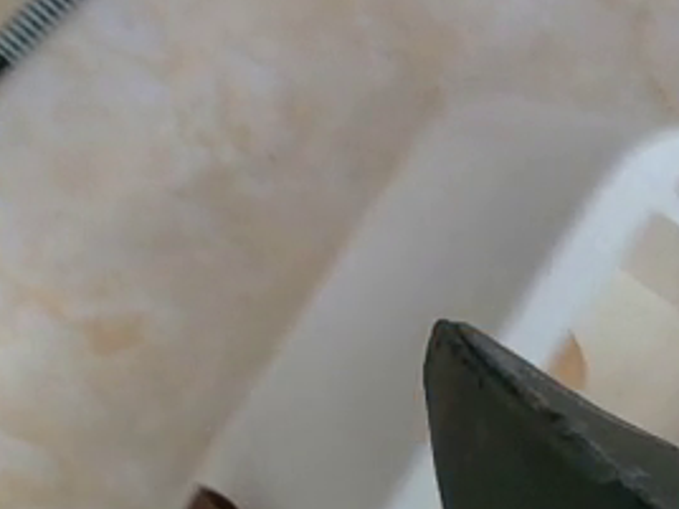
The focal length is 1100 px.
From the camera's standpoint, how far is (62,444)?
353 millimetres

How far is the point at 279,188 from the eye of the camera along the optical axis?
364 mm

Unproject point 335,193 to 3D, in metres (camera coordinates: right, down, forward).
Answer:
(-0.003, -0.021, 0.373)

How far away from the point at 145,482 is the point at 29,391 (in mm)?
54

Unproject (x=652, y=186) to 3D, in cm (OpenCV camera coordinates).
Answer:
(6.2, -1.4, 23.3)

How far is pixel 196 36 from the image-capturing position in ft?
1.110

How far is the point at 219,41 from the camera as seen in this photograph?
0.342m

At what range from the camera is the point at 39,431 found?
348 mm

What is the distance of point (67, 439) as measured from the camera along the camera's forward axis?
0.354 m

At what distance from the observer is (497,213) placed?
0.252 metres

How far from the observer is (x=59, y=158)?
329 mm

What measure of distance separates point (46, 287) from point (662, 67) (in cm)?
23.8

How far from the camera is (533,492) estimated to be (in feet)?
0.364

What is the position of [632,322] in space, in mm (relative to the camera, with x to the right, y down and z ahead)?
(82, 19, 331)

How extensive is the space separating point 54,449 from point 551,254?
0.633 ft
